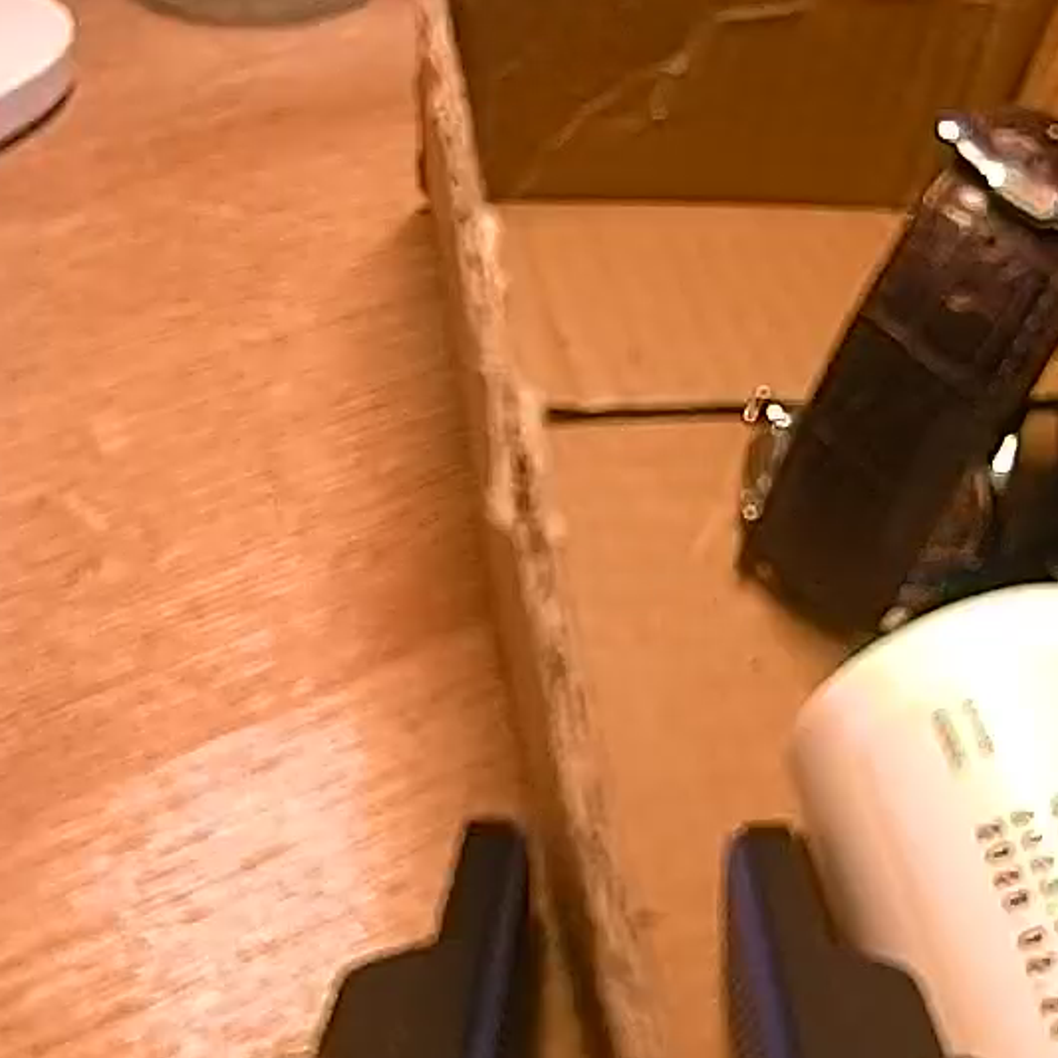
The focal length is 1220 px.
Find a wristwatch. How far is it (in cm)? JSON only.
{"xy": [1013, 233], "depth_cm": 12.9}
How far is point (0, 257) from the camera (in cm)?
18.3
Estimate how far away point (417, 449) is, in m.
0.175
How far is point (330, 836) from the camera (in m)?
0.136
